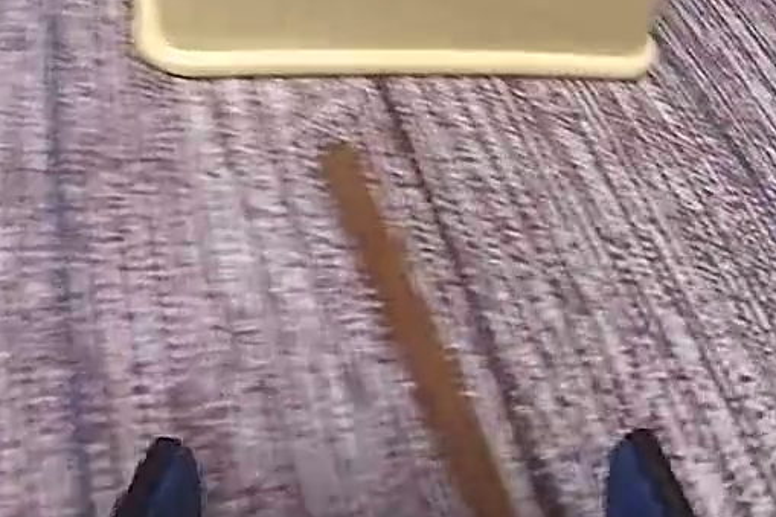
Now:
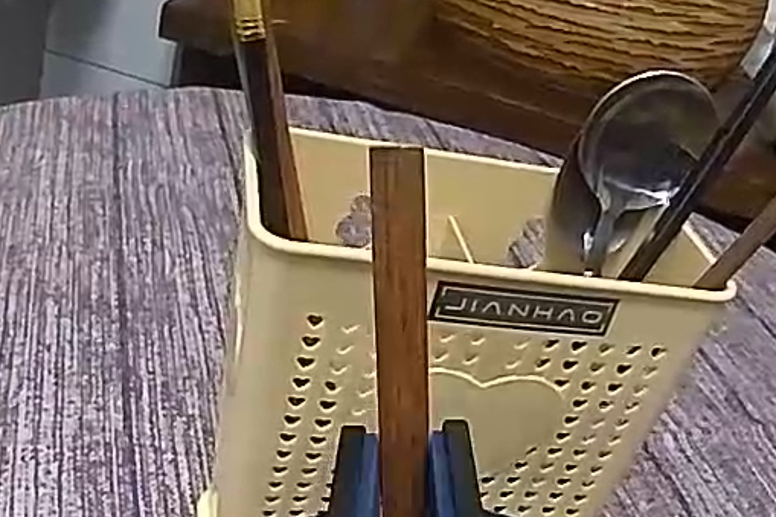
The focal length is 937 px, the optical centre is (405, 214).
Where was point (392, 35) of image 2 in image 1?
out of view
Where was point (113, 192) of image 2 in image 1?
out of view
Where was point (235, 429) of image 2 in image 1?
out of view
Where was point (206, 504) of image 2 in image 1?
out of view
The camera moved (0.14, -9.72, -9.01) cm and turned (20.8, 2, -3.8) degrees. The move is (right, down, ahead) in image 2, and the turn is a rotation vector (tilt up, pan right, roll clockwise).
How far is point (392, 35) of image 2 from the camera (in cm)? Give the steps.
Match in image 1: out of view, so can't triangulate
Depth ≈ 93.3 cm
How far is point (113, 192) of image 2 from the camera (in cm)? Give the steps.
Match in image 1: out of view, so can't triangulate
Depth ≈ 52.3 cm
